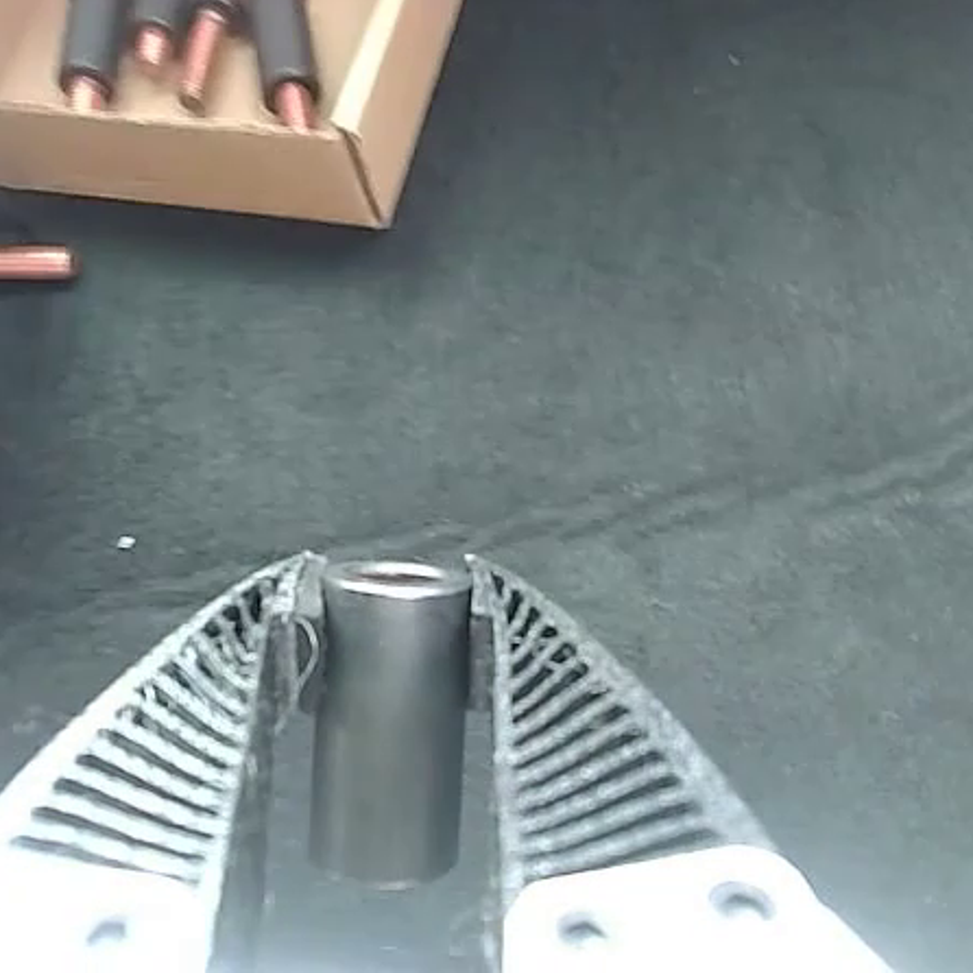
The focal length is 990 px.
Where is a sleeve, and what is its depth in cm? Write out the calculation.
Pixel: (387, 753)
Endpoints: (316, 718), (462, 729)
Apparent span = sqrt((462 - 316)^2 + (729 - 718)^2) = 146 px
Real span: about 1.8 cm
Depth = focal length * real span / apparent span = 990 * 1.8 / 146 = 12.2 cm
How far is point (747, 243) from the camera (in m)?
0.260
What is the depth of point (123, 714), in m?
0.099
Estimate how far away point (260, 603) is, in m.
0.124
